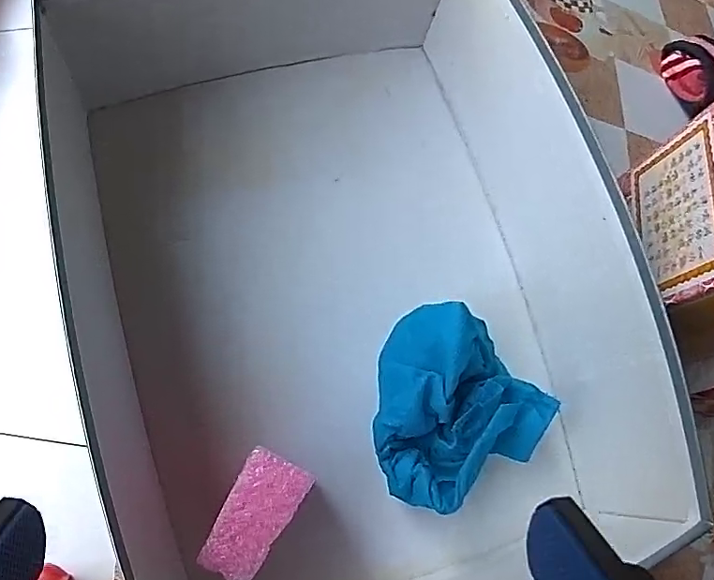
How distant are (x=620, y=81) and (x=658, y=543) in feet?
1.013

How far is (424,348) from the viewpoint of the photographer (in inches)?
8.99

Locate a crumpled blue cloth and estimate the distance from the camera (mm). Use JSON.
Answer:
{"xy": [445, 408], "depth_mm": 221}

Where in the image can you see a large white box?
(75, 188)

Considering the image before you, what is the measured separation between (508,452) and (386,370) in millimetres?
65

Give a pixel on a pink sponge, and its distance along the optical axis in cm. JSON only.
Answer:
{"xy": [255, 516], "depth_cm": 17.8}

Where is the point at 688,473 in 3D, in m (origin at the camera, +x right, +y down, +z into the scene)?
(0.131, 0.067, 0.189)

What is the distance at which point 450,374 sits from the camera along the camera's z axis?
0.220m

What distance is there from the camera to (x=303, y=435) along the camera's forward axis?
0.838ft

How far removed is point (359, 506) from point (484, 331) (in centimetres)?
9.7

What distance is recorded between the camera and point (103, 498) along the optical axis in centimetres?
14.5

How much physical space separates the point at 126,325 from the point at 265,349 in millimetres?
67

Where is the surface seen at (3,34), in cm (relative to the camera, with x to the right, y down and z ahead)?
(-65.9, -51.7, 88.1)

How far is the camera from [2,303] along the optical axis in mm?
761

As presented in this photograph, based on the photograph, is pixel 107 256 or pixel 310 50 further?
pixel 310 50

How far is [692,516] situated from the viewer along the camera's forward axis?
186 millimetres

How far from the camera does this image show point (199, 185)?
0.917ft

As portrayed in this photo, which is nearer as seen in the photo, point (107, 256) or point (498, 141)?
point (107, 256)

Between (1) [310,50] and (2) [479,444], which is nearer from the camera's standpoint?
(2) [479,444]

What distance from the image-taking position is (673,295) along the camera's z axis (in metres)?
0.214
